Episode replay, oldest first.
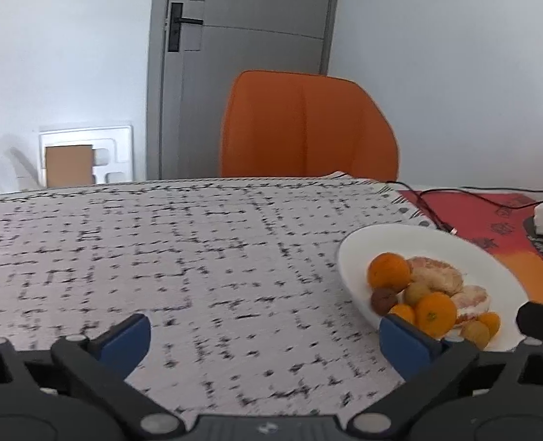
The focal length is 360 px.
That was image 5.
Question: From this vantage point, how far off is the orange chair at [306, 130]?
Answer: about 86.3 cm

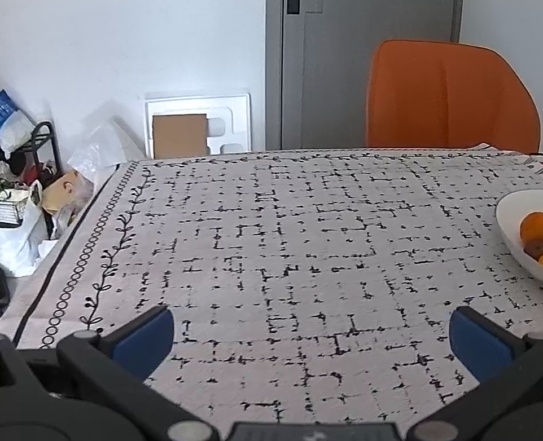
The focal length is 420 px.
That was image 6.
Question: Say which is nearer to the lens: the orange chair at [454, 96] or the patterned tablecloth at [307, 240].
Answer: the patterned tablecloth

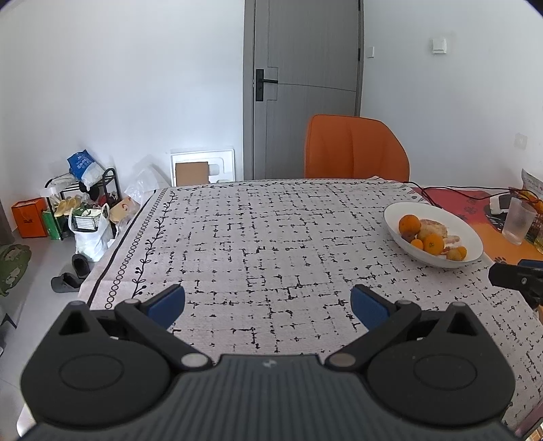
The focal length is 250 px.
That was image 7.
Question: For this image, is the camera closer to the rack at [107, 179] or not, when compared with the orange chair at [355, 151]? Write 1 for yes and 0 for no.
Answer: 0

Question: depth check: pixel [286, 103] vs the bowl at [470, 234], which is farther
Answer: pixel [286, 103]

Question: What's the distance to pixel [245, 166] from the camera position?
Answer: about 181.1 cm

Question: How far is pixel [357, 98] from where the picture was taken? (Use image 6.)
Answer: about 178.7 cm

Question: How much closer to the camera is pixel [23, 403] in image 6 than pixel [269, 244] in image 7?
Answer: 32.8 cm

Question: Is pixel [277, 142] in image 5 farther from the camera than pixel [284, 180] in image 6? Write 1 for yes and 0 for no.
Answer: 1

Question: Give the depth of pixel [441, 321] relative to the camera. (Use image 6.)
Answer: about 31.9 cm

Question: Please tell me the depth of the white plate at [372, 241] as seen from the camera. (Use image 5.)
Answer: about 37.3 cm

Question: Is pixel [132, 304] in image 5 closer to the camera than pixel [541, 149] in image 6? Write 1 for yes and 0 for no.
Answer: 1

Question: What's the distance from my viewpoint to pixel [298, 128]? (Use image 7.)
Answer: about 172.8 cm

